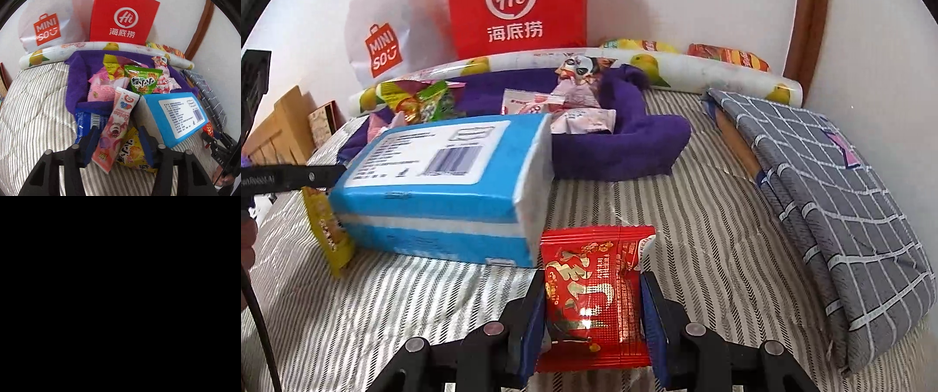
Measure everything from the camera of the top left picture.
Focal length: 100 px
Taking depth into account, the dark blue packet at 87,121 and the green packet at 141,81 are 12 cm apart.
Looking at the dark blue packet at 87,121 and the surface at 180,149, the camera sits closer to the dark blue packet at 87,121.
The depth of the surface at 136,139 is 12 cm.
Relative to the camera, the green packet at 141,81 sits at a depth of 18 cm.
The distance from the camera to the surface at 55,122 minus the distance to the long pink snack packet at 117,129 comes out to 2 cm.
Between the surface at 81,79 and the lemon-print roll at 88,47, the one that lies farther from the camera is the lemon-print roll at 88,47.
